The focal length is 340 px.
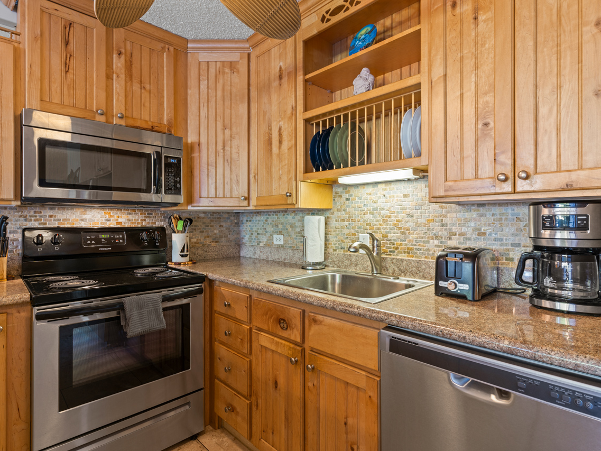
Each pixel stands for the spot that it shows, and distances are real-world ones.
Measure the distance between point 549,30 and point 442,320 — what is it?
101 centimetres

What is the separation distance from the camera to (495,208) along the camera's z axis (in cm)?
147

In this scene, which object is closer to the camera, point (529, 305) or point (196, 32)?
point (529, 305)

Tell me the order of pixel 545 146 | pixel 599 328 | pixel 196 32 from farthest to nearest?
pixel 196 32 > pixel 545 146 > pixel 599 328

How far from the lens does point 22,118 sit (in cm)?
171

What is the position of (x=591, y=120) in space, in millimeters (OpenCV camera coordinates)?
(887, -321, 1001)

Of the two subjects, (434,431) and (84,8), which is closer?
(434,431)

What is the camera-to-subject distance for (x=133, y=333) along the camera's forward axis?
1690mm

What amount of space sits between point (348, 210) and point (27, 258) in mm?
1872

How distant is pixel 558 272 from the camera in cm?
111

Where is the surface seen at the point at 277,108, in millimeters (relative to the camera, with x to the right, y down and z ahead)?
(-141, -741, 2132)

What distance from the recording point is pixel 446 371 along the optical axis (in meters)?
0.98

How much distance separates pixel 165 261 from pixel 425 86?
1989 millimetres

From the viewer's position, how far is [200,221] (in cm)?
270

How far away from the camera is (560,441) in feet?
2.58

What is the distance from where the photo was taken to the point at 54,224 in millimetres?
2069

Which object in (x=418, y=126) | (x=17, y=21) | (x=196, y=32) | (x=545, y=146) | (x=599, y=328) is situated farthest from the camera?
(x=196, y=32)

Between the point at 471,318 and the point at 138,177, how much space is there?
1900 mm

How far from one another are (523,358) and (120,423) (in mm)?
1831

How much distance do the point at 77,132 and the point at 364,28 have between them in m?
1.63

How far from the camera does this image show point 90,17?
193 centimetres

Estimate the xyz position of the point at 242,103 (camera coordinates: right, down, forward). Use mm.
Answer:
(-398, -850, 2357)

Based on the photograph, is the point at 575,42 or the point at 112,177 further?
the point at 112,177
